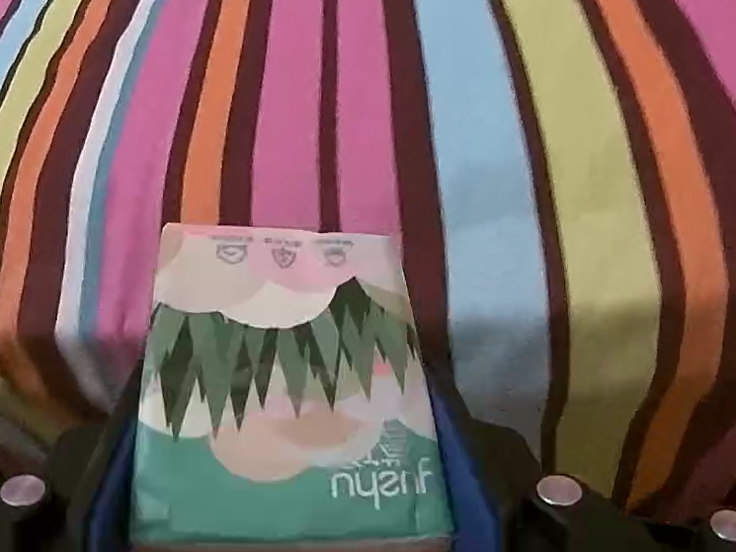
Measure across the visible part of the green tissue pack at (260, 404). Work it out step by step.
Actual size ≈ 5.0 cm
Endpoints: (140, 399), (431, 412)
Apparent size = √((431 − 140)² + (412 − 399)²) = 291 px
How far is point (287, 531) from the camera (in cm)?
8.3
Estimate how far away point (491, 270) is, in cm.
18.3
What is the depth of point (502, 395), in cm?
18.7
